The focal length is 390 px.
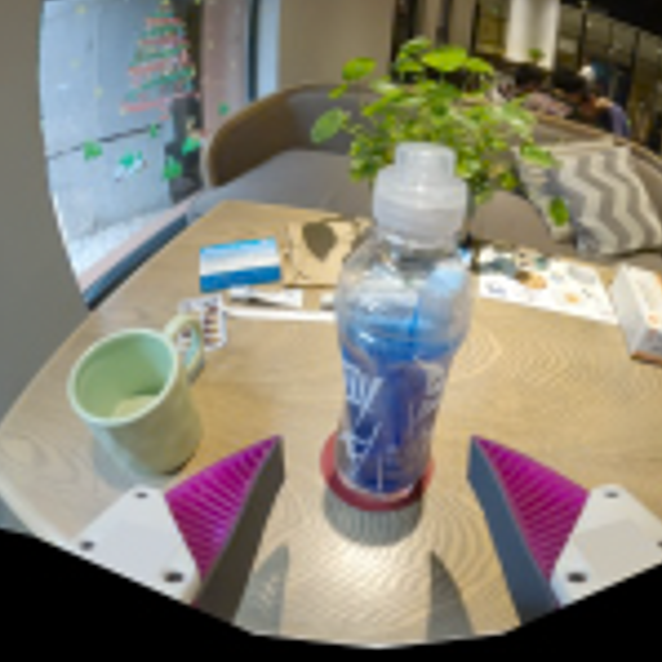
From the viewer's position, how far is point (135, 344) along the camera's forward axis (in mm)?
309

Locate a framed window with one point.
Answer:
(135, 46)

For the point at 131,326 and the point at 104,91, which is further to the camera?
the point at 104,91

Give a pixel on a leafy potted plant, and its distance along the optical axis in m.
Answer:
(437, 113), 0.421 m

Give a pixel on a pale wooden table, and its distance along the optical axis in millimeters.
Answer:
[593, 402], 338 millimeters

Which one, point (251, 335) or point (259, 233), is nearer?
point (251, 335)

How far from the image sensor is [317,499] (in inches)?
11.10

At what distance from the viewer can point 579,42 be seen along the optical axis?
3605mm

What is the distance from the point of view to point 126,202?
113.7 centimetres

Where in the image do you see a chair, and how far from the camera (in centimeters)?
(273, 135), 138.1 centimeters

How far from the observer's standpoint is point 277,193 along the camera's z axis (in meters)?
1.15

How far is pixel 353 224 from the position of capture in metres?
0.54

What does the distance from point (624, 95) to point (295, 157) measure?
18.968 feet

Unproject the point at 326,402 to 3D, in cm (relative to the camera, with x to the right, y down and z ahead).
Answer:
(-0.5, 6.6, 35.5)

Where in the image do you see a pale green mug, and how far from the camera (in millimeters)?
[139, 397], 340 millimeters

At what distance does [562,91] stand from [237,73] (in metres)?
1.81

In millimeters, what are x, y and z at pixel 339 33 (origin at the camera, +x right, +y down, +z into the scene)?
(-7, -1838, 1897)

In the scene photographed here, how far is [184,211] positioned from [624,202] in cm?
165.0

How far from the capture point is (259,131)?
131.6 centimetres

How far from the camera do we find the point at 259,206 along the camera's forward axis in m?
0.68

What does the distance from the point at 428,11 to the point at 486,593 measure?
16.976ft

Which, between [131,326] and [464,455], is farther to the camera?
[131,326]

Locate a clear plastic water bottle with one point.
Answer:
[393,357]
